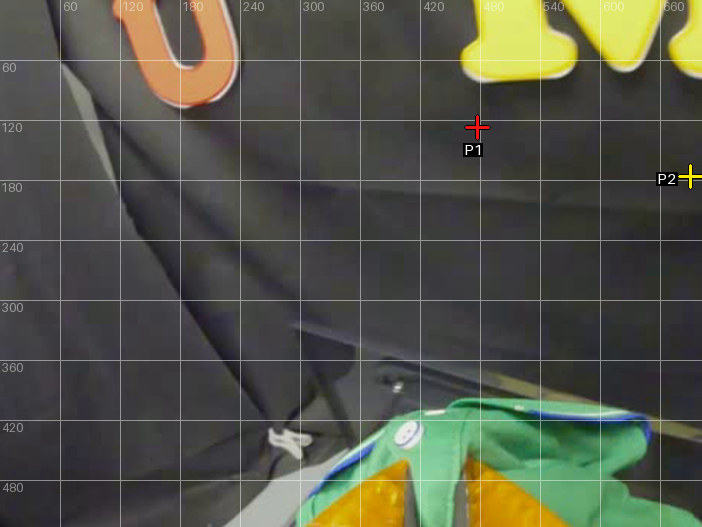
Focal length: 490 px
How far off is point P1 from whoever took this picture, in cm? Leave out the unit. 52.6
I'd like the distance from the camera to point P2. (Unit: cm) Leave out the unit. 41.4
